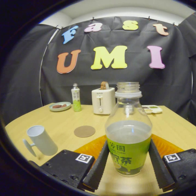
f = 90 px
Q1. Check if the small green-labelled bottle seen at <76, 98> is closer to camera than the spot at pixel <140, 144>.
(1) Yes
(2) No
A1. (2)

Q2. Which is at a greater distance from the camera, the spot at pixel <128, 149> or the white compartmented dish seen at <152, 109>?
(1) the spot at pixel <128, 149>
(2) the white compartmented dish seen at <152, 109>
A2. (2)

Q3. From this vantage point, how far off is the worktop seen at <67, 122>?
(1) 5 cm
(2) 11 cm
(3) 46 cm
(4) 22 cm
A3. (3)

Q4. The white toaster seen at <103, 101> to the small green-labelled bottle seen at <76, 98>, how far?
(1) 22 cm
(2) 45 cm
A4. (1)

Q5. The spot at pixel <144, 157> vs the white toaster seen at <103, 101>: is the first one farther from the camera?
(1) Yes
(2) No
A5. (2)

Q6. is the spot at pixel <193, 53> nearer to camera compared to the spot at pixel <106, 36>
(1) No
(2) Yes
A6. (2)

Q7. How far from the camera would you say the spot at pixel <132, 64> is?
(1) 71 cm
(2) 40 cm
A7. (1)

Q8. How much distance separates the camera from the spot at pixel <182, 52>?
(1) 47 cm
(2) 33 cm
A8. (1)

